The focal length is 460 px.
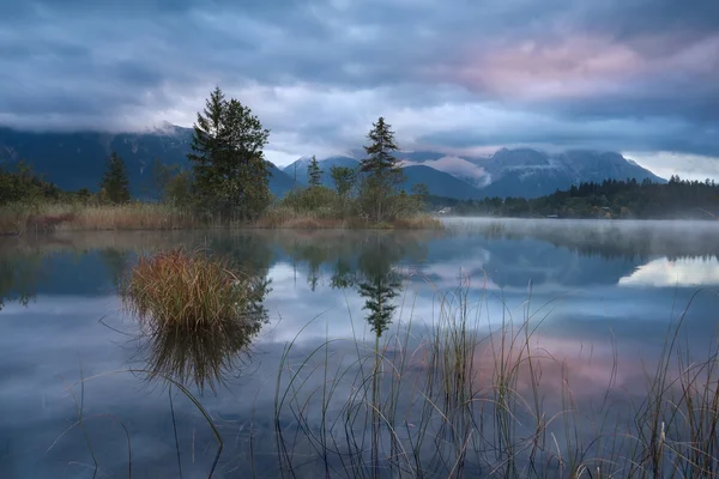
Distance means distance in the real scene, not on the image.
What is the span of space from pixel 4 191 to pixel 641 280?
28.5m

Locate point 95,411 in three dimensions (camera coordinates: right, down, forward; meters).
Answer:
(-1.96, 1.28, 3.45)

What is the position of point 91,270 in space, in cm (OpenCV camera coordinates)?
(-646, 74, 1120)

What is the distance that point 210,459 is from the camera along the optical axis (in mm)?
2777

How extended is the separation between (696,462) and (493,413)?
1.21 m

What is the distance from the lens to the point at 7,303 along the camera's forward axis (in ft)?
25.1

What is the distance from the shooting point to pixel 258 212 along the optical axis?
30984 millimetres

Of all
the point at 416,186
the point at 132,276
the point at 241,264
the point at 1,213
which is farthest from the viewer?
the point at 416,186

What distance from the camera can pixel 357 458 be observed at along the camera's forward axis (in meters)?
2.82

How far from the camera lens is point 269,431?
3119 mm

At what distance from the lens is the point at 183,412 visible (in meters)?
3.43

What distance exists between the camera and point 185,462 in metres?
2.75

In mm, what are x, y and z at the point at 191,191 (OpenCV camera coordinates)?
(-11201, -3229, 30859)

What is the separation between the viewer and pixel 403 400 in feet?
12.0

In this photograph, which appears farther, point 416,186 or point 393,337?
point 416,186

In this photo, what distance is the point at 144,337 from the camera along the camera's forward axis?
17.9ft

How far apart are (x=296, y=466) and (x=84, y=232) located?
25.4 meters

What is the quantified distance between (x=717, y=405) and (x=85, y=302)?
836 centimetres

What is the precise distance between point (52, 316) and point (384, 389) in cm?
553

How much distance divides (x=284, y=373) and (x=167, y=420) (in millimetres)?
1183

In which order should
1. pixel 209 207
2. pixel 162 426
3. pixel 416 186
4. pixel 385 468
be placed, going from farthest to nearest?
pixel 416 186 > pixel 209 207 > pixel 162 426 > pixel 385 468

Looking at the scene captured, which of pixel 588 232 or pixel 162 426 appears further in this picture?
pixel 588 232

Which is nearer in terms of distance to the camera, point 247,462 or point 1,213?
point 247,462
